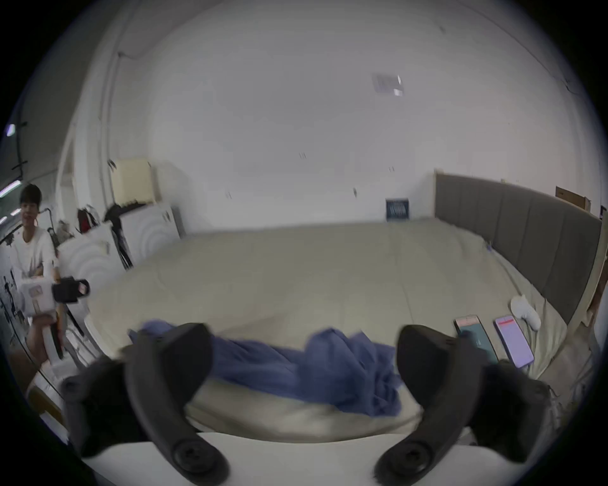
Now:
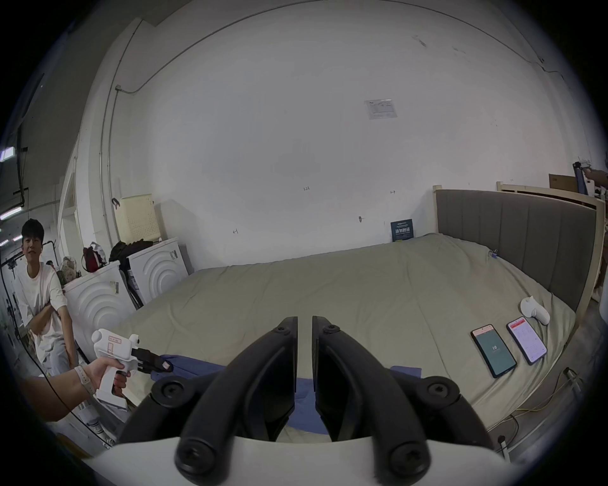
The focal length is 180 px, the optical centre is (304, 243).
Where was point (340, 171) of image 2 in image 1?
[339, 142]
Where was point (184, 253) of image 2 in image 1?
[177, 216]
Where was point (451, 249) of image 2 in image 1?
[444, 235]
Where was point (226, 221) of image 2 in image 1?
[219, 185]
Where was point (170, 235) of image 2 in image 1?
[164, 197]
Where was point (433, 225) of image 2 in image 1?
[431, 209]
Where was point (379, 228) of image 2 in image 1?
[374, 205]
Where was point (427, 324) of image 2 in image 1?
[407, 304]
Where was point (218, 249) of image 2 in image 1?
[210, 213]
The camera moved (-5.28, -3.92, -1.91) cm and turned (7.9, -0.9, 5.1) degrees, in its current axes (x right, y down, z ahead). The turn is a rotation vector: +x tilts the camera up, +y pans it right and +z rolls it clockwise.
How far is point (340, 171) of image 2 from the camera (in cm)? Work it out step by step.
Same point in image 1: (339, 142)
Lens distortion: too large to triangulate
Depth: about 117.2 cm
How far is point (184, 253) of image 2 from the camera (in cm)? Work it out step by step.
Same point in image 1: (177, 216)
Lens distortion: too large to triangulate
Depth: about 156.0 cm
